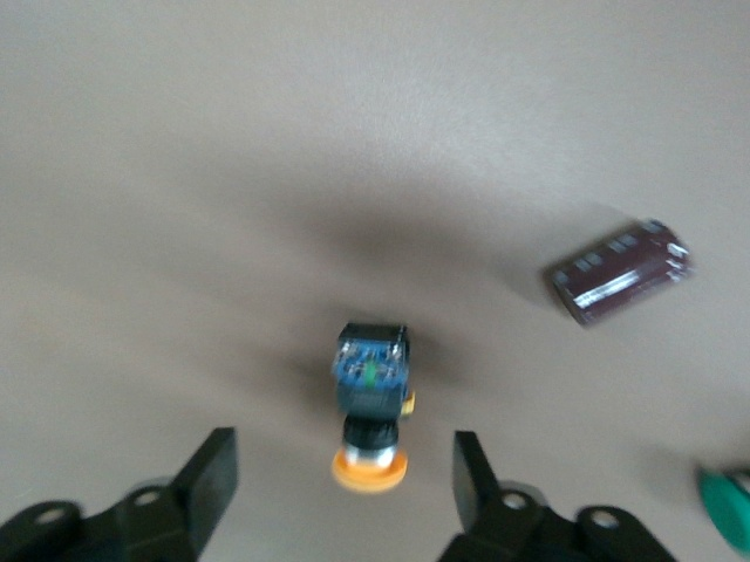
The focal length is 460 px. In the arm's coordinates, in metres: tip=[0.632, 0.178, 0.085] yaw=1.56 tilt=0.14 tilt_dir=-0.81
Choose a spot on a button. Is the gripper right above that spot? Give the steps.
Button: pixel (372, 404)
Spot straight below the gripper: (365, 384)
Gap right in the image ≈ 0.003 m
Gap up in the image ≈ -0.010 m
Image right, in the arm's axes = (cos(yaw), sin(yaw)) = (cos(1.56), sin(1.56)) = (0.011, 1.000)
Image up, in the arm's axes = (-sin(yaw), cos(yaw)) = (-1.000, 0.011)
Move = gap right × image right + gap up × image up = 0.003 × (0.011, 1.000) + (-0.010) × (-1.000, 0.011) = (0.010, 0.003) m
Goal = tip + move = (0.632, 0.178) + (0.010, 0.003) = (0.642, 0.181) m
Distance to move = √(0.010² + 0.003²) = 0.010 m
Lined up (within 0.02 m)? 0.010 < 0.02, so yes
